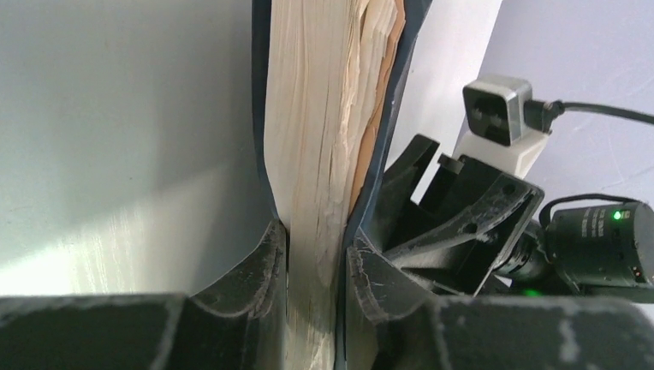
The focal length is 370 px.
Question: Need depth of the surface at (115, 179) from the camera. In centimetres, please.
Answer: approx. 12.7 cm

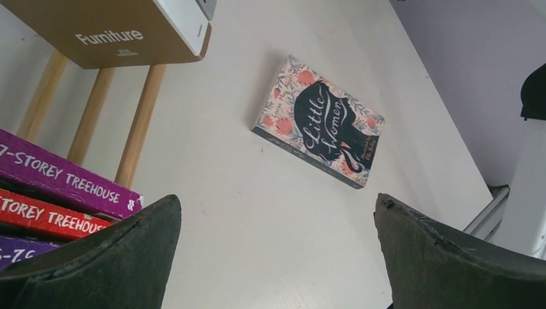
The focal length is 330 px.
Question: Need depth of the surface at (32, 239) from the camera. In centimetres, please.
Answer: approx. 19.1 cm

